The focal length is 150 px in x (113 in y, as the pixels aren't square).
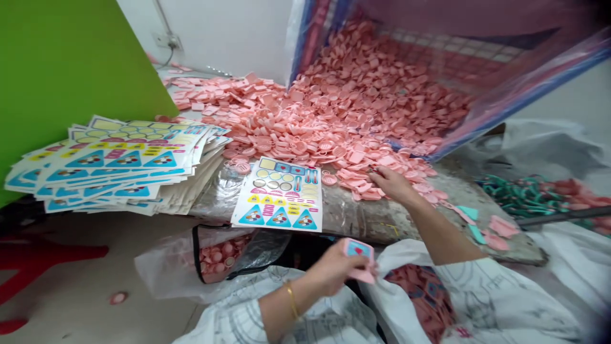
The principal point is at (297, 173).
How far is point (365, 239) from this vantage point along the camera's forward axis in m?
0.393

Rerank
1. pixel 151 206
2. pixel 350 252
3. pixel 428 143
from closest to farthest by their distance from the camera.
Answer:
pixel 350 252 < pixel 151 206 < pixel 428 143

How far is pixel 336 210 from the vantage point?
1.413 ft

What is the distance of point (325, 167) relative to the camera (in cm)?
56.4

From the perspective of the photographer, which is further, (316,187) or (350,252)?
(316,187)

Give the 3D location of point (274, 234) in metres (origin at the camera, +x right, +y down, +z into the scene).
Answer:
(-0.071, 0.252, 0.475)

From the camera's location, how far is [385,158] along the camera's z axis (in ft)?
1.941

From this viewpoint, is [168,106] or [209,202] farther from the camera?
[168,106]

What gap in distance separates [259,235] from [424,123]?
980 millimetres

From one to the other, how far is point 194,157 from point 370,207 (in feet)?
1.662

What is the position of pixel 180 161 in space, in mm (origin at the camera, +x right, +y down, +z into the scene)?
(-259, -36, 339)

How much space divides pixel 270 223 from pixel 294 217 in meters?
0.064

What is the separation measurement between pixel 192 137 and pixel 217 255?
2.100 ft

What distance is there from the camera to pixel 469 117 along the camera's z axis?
1.759ft

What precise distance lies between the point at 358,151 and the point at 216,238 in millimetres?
639

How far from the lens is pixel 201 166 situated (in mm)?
420

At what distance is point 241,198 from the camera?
0.408 meters

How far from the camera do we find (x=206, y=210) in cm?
37.7

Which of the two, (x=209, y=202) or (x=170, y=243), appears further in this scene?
(x=170, y=243)

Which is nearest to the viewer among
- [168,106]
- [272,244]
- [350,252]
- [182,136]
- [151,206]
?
[350,252]

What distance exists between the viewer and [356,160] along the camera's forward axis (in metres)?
0.527

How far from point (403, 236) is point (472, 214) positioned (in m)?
0.307

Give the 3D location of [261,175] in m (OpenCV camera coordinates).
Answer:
(-0.111, 0.007, 0.473)
